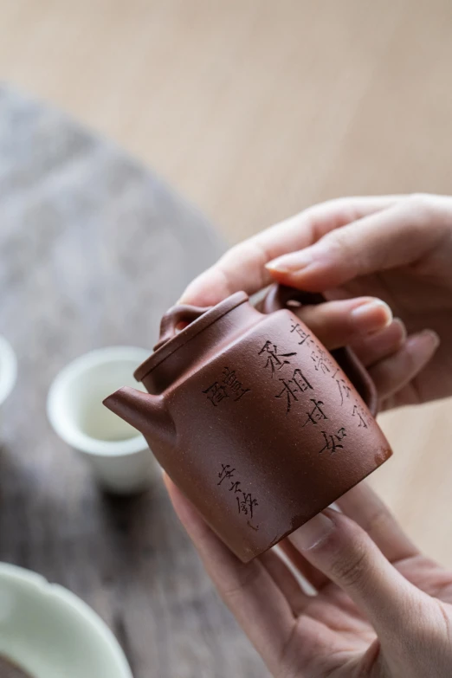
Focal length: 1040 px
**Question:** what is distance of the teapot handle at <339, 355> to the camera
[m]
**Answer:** 0.421

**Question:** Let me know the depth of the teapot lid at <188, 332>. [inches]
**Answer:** 14.5

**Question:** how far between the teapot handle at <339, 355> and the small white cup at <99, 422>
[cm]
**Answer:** 12.0

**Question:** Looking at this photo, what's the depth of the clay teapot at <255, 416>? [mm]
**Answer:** 359

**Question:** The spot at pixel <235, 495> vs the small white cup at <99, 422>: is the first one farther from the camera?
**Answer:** No.

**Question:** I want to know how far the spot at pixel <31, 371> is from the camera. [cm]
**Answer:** 48.1

